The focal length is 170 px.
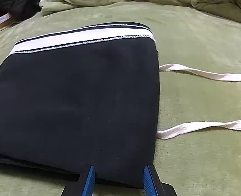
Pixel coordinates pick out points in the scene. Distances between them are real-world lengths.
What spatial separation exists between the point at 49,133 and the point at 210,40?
39.7 cm

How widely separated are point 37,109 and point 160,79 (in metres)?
0.175

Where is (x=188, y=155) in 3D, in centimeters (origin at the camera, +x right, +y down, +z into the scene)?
(6.9, 5.6, 15.9)

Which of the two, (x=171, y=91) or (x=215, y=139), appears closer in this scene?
(x=215, y=139)

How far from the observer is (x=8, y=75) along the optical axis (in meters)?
0.254

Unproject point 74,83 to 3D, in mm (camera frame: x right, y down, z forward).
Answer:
(-52, -17, 196)

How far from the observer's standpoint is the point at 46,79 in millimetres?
217

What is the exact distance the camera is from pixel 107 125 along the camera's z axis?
149mm

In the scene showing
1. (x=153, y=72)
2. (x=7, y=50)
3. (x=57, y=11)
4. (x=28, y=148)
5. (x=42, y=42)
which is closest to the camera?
(x=28, y=148)

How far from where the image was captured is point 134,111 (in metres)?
0.157

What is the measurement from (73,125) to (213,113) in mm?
164

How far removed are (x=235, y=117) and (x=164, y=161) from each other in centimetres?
11.4

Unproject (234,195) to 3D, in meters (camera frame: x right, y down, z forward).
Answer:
(0.108, 0.086, 0.119)

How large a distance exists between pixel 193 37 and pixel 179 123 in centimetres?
28.0

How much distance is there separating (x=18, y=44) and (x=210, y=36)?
0.460 meters

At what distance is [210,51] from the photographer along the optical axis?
0.321 metres

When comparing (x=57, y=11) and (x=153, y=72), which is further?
(x=57, y=11)

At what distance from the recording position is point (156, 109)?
164mm

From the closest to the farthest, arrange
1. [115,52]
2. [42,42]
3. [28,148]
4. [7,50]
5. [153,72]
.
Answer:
[28,148] → [153,72] → [115,52] → [42,42] → [7,50]

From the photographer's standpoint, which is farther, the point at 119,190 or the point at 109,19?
the point at 109,19

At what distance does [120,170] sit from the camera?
121 millimetres

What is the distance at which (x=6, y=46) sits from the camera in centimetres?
54.3

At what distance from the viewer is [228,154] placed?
15.2 cm
